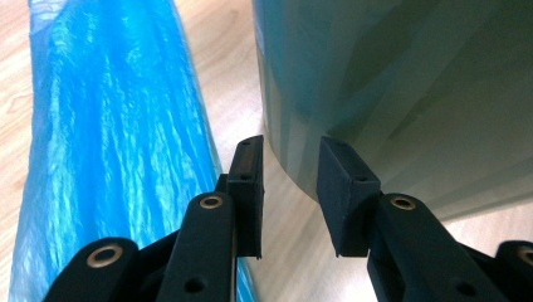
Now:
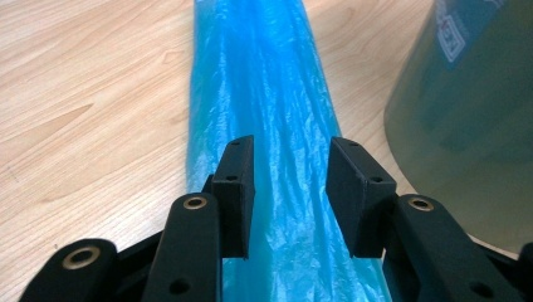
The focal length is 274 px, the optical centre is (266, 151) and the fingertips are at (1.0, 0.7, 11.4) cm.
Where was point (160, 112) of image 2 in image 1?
[2, 176]
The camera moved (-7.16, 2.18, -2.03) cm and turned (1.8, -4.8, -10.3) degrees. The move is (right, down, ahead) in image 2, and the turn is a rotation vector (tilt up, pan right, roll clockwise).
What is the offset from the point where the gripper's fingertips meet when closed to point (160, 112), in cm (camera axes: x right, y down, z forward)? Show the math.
In image 1: (2, 176)
Lens distortion: small
Without the rotation = (2, 176) rotated by (-1.8, 4.8, 10.3) degrees = (42, 140)
Parallax in x = 42 − 160 = -118 px
Pixels from centre = 42 − 266 = -224 px
Depth = (focal length × move right − pixels from centre × move ahead) / parallax = (274 × (-7.16) − (-224) × (-2.03)) / (-118) = (-1961.84 − 454.72) / (-118) = -2416.56 / (-118) = 20.5 cm
Right of the camera = (x − centre x) × depth / focal length = (160 − 266) × 20.5 / 274 = -7.9 cm
Down from the camera = (y − centre y) × depth / focal length = (112 − 151) × 20.5 / 274 = -2.9 cm
From the fingertips = (right, down, depth) − fingertips = (-7.9, -2.9, 20.5) − (1.0, 0.7, 11.4) = (-8.9, -3.6, 9.1) cm
If I closed now, would that point be between the fingertips? no
